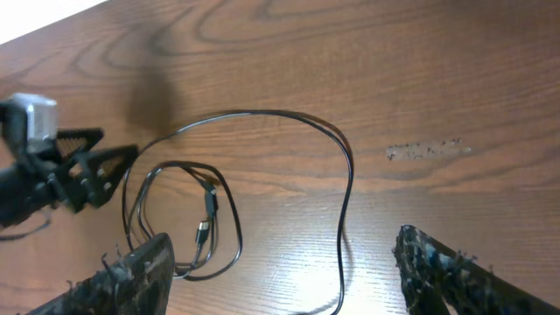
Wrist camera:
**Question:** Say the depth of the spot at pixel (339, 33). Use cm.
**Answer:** 34.3

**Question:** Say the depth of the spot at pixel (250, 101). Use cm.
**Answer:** 39.0

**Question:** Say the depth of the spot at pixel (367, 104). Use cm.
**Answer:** 32.9

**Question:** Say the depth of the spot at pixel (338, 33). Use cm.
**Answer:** 34.3

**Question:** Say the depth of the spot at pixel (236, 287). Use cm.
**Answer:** 39.9

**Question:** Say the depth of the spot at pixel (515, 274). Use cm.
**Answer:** 27.5

